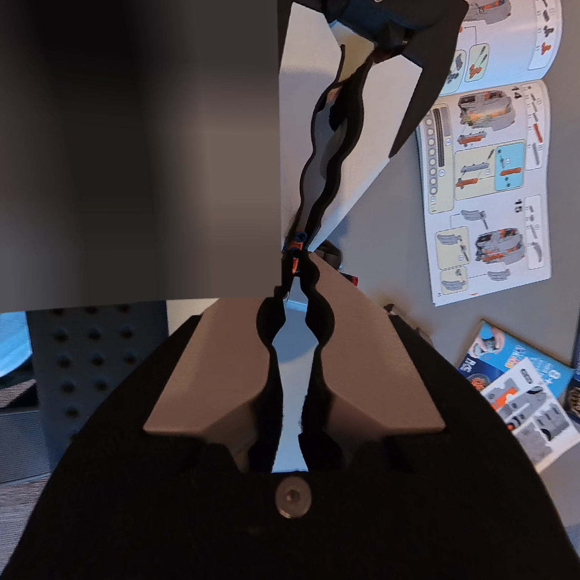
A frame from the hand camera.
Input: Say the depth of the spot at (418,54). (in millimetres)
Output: ~135 millimetres
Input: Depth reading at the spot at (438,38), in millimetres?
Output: ~135 millimetres
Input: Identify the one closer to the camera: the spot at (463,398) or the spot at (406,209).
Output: The spot at (463,398)
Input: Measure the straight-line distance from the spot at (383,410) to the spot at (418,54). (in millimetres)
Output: ~154 millimetres
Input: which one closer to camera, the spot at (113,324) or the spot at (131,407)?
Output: The spot at (131,407)
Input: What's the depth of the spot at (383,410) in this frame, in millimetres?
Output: ~68 millimetres
